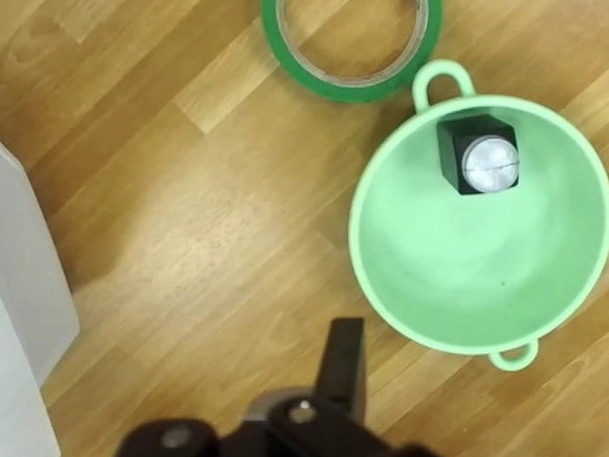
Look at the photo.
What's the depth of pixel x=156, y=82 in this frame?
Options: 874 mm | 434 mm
434 mm
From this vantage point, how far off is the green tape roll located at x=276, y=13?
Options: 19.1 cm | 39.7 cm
39.7 cm
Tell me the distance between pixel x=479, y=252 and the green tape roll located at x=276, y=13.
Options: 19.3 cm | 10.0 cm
19.3 cm
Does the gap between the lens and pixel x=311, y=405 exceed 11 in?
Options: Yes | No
No
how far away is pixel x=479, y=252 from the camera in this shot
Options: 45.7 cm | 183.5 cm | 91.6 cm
45.7 cm
